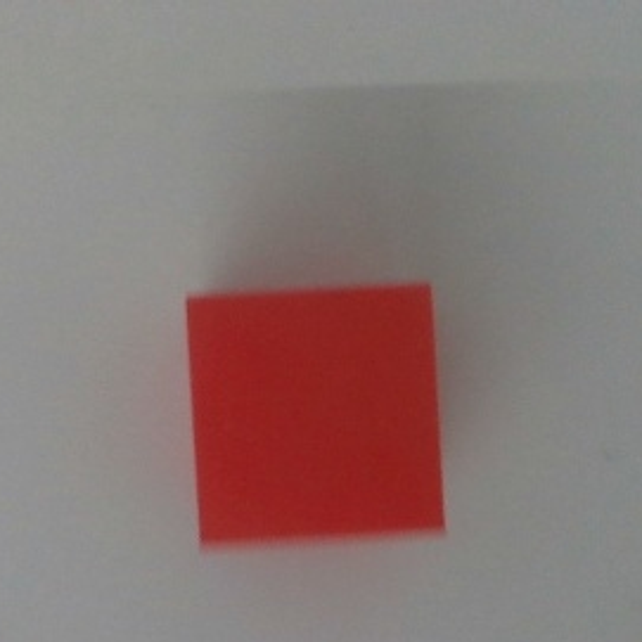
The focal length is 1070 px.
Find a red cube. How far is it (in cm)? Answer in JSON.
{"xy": [321, 413], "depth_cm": 20.7}
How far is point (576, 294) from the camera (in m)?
0.257
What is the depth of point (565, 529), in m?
0.258
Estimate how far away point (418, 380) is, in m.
0.208
